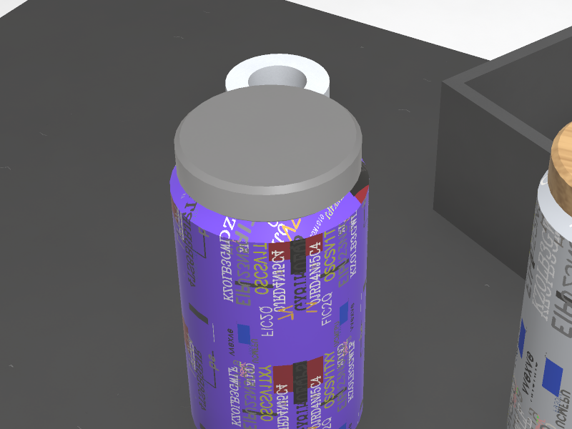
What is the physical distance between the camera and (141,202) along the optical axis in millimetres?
637

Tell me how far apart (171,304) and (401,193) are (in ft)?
0.446

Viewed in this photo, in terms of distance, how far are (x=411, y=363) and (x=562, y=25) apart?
305 millimetres

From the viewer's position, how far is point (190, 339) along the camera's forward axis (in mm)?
477

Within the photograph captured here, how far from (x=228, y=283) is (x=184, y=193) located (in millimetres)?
35

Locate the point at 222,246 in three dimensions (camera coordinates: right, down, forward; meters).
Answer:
(-0.021, 0.011, 0.429)

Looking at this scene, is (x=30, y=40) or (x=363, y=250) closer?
(x=363, y=250)

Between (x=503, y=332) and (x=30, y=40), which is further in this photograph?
(x=30, y=40)

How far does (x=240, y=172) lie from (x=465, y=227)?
0.216 m

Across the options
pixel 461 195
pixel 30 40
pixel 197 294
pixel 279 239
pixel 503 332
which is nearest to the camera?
pixel 279 239

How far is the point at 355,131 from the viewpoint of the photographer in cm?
43.8

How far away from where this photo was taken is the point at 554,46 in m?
0.606

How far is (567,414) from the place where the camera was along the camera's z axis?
456 mm

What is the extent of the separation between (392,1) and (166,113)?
0.588ft

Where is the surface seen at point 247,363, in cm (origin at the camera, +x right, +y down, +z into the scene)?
(-1.4, 5.4, 46.0)

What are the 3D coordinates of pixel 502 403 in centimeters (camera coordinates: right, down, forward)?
(9.0, 7.8, 52.6)

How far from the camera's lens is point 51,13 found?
788mm

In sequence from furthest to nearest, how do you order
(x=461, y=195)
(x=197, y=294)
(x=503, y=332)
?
1. (x=461, y=195)
2. (x=503, y=332)
3. (x=197, y=294)

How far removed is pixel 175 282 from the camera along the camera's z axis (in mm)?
589

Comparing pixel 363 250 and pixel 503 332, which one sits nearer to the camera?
pixel 363 250

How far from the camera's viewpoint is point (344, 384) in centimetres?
48.2

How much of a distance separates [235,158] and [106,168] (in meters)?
0.245

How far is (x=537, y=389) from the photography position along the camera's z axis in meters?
0.463
